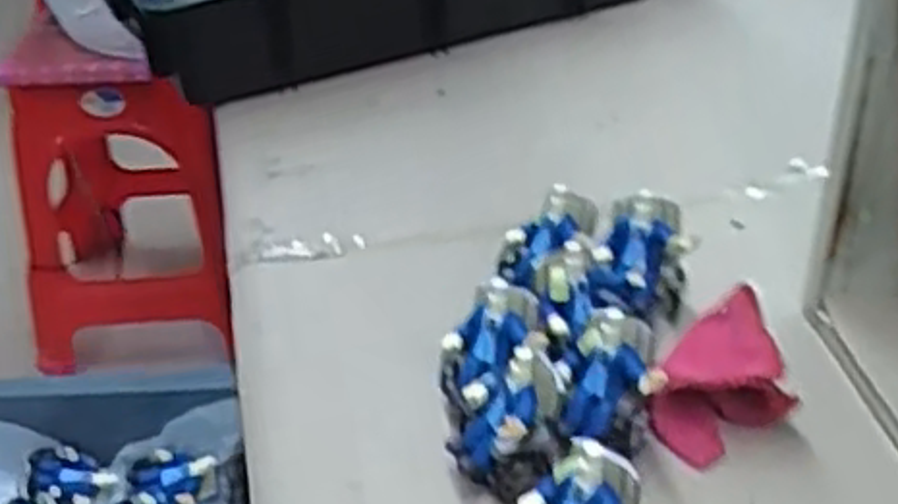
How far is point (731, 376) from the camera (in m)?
0.52
